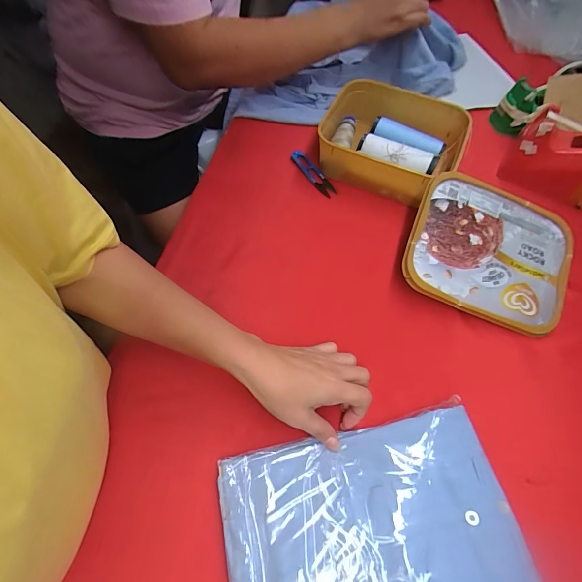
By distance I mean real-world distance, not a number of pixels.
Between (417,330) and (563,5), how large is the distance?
2.839 feet

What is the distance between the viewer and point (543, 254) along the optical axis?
43.5 cm

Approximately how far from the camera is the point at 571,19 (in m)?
0.770

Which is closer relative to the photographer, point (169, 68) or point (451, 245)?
point (451, 245)

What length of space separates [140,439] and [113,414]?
0.038m

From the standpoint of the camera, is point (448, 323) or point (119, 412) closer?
point (119, 412)

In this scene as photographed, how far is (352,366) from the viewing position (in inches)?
14.10

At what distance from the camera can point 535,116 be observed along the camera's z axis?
0.502 metres

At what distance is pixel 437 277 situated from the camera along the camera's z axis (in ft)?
1.364

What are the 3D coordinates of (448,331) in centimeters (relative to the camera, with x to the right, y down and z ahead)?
(18.4, 4.6, 41.0)

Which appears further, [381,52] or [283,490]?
[381,52]

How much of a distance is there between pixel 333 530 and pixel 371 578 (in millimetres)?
42

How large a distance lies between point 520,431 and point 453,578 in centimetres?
16.6

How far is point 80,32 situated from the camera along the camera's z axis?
567 mm

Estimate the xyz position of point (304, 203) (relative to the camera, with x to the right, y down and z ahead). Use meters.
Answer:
(0.019, -0.126, 0.494)

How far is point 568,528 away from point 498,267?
0.264m

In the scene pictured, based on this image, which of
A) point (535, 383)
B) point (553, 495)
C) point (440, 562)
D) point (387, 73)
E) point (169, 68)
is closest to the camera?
point (440, 562)

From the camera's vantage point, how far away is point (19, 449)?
0.194 m

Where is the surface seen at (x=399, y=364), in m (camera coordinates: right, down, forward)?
(0.129, 0.087, 0.418)

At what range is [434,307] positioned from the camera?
16.32 inches

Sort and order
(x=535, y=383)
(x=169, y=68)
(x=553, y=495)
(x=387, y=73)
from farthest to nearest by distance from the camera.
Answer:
(x=387, y=73) → (x=169, y=68) → (x=535, y=383) → (x=553, y=495)

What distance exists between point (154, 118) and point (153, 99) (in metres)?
0.046

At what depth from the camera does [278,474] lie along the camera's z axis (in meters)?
0.328
